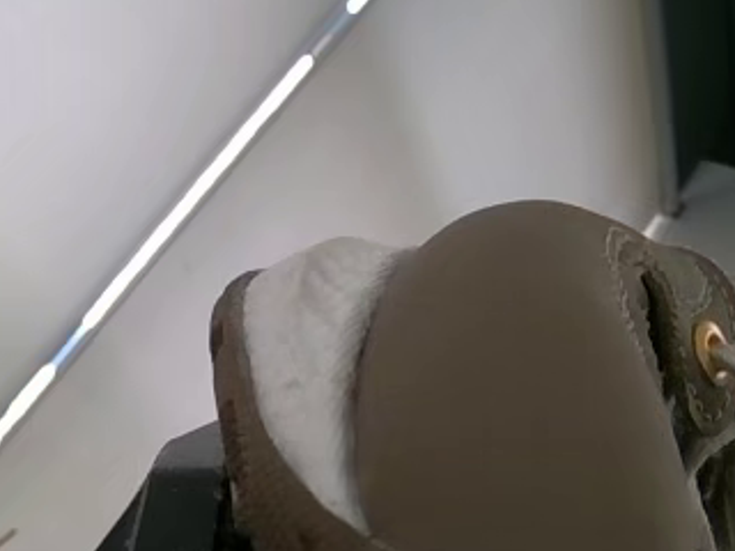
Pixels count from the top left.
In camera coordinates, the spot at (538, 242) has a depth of 92 millimeters.
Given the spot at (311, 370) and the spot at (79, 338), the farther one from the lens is the spot at (79, 338).
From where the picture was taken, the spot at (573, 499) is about 66 millimeters away.
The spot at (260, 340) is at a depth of 79 millimeters.
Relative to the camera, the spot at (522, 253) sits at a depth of 89 millimeters.
